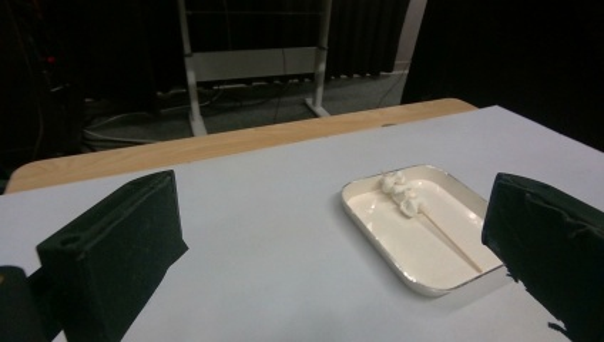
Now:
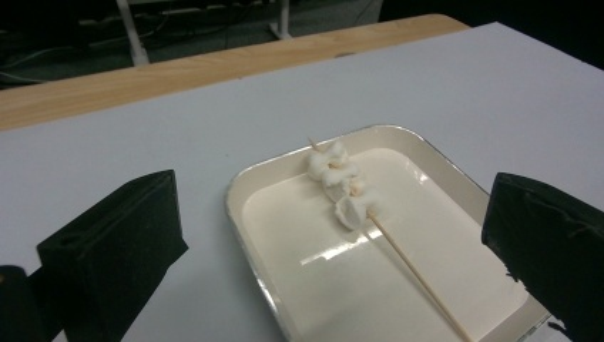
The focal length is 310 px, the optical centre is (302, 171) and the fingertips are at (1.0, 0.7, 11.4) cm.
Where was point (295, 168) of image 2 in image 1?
[373, 187]
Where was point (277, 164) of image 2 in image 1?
[364, 182]
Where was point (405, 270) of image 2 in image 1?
[443, 238]
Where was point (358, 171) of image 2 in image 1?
[411, 187]
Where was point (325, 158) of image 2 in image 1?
[392, 179]
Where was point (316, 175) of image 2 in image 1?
[388, 189]
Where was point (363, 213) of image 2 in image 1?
[417, 208]
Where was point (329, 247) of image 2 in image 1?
[398, 224]
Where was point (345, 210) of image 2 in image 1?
[406, 206]
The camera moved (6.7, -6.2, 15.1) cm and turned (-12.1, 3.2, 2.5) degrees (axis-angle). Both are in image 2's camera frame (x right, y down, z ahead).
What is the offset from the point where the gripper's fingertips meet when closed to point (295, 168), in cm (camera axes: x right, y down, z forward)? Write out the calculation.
Match in image 1: (373, 187)
Lens distortion: small
Without the rotation = (373, 187) rotated by (12.1, -3.2, -2.5) degrees = (355, 119)
Shift in x = 355 - 295 = 60 px
Pixels from centre = 355 - 302 = 53 px
Depth = (focal length * move right - pixels from centre * move ahead) / shift = (310 * 6.7 - 53 * 15.1) / 60 = (2077 - 800.3) / 60 = 1276.7 / 60 = 21.3 cm
Right of the camera = (x - centre x) * depth / focal length = (295 - 302) * 21.3 / 310 = -0.5 cm
Down from the camera = (y - centre y) * depth / focal length = (168 - 171) * 21.3 / 310 = -0.2 cm
From the fingertips = (right, down, depth) - fingertips = (-0.5, -0.2, 21.3) - (1.0, 0.7, 11.4) = (-1.5, -0.9, 9.9) cm
Between the fingers? no
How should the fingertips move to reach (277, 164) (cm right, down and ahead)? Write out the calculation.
Match in image 1: (364, 182)
Lens distortion: small
Without the rotation = (364, 182) rotated by (12.1, -3.2, -2.5) degrees = (346, 114)
Shift in x = 346 - 277 = 69 px
Pixels from centre = 346 - 302 = 44 px
Depth = (focal length * move right - pixels from centre * move ahead) / shift = (310 * 6.7 - 44 * 15.1) / 69 = (2077 - 664.4) / 69 = 1412.6 / 69 = 20.5 cm
Right of the camera = (x - centre x) * depth / focal length = (277 - 302) * 20.5 / 310 = -1.7 cm
Down from the camera = (y - centre y) * depth / focal length = (164 - 171) * 20.5 / 310 = -0.5 cm
From the fingertips = (right, down, depth) - fingertips = (-1.7, -0.5, 20.5) - (1.0, 0.7, 11.4) = (-2.7, -1.2, 9.1) cm
Between the fingers? no
